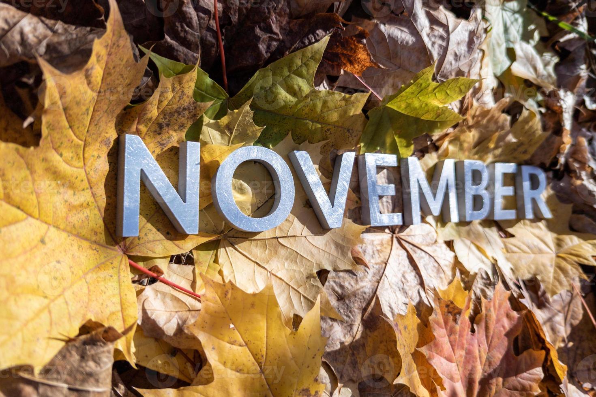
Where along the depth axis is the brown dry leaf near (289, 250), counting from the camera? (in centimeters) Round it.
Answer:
30 centimetres, roughly.
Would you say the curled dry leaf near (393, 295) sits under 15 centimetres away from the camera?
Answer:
no
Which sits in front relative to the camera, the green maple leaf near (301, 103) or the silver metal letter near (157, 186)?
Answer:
the silver metal letter
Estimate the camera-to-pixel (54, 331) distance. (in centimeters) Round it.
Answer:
That's 22 centimetres.
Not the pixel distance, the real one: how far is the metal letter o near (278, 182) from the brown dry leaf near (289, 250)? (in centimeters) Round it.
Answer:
~4 centimetres
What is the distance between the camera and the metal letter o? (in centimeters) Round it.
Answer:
30 centimetres or so.
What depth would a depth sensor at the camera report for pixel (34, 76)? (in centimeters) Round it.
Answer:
It's 25 centimetres away.
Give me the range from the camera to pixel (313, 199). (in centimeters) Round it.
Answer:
Roughly 31 centimetres from the viewpoint.
